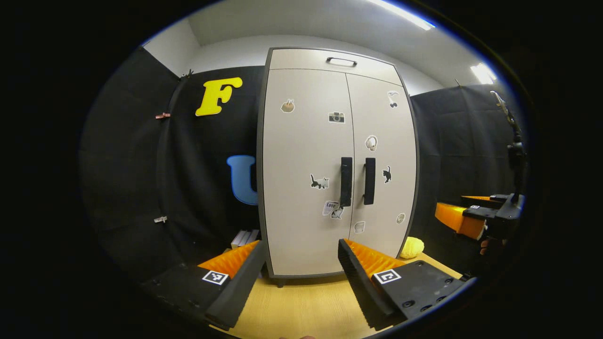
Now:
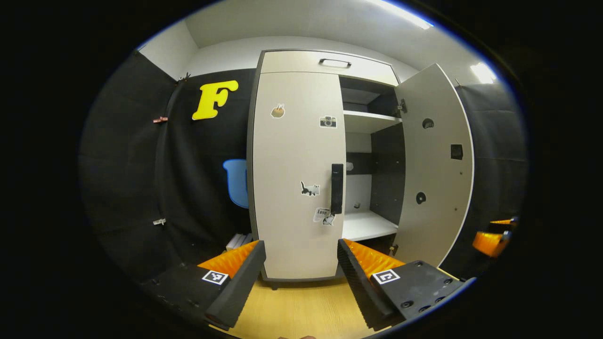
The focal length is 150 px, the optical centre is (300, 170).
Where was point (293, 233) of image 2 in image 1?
[302, 228]
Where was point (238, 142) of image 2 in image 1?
[242, 139]
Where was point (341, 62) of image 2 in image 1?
[347, 61]
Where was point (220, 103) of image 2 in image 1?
[224, 100]
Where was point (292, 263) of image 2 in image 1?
[299, 259]
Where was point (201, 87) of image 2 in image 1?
[205, 84]
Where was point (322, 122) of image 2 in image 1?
[331, 117]
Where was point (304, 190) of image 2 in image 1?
[314, 183]
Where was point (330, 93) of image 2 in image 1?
[337, 90]
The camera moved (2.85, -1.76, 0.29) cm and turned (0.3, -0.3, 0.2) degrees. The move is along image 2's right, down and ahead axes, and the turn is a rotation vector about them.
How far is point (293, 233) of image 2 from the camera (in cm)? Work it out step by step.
Same point in image 1: (302, 228)
Lens distortion: too large to triangulate
Depth ≈ 41.8 cm
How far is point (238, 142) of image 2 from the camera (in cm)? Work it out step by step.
Same point in image 1: (242, 139)
Lens distortion: too large to triangulate
Depth ≈ 77.3 cm
